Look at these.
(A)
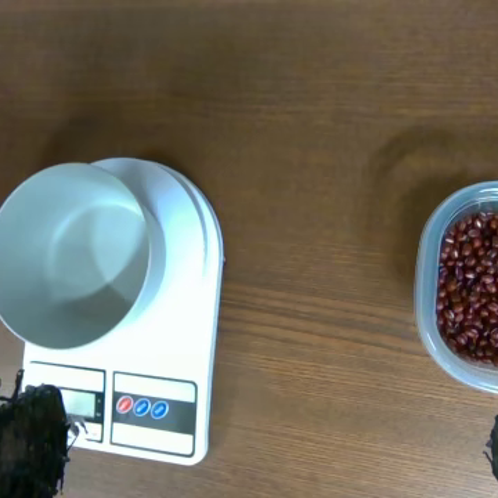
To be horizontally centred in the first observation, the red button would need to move right.
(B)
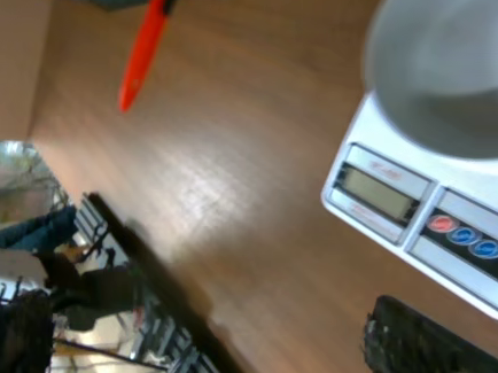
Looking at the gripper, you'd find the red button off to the right in this shot.
